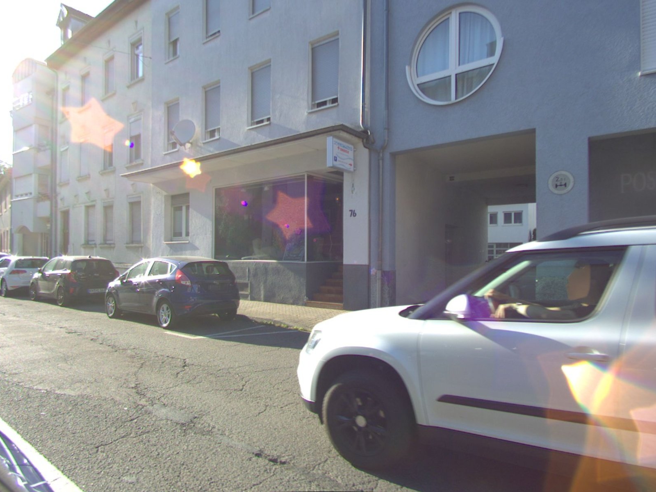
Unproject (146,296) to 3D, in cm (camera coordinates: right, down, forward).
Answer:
(-388, 104, 875)

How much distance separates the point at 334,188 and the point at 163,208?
6.87m

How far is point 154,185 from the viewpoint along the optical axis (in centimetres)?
1469

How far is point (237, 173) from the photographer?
1242 centimetres

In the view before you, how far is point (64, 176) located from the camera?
69.5 feet

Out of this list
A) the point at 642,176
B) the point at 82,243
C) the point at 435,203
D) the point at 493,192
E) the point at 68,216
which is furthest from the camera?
the point at 68,216

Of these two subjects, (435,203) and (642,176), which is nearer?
(642,176)

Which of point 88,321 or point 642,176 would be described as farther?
point 88,321

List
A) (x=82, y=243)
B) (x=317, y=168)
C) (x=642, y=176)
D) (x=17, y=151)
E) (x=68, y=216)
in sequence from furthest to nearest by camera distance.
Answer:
1. (x=17, y=151)
2. (x=68, y=216)
3. (x=82, y=243)
4. (x=317, y=168)
5. (x=642, y=176)

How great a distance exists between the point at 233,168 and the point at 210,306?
15.8 ft

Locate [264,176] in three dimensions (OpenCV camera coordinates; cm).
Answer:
(-182, -193, 1167)

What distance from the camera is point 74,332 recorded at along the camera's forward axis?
8920 mm

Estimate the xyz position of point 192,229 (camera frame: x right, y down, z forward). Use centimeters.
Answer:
(-456, -54, 1378)

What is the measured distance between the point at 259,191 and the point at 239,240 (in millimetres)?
1871

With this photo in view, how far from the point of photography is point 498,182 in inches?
497

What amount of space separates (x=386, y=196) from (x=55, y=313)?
33.1 ft

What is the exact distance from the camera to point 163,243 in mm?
15091

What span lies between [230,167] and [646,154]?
9735mm

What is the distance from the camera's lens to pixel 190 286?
27.1 feet

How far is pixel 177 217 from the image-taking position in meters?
15.5

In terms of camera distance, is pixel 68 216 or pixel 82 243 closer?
pixel 82 243

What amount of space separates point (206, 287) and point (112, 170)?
486 inches

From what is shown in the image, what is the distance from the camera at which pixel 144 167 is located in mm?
16141
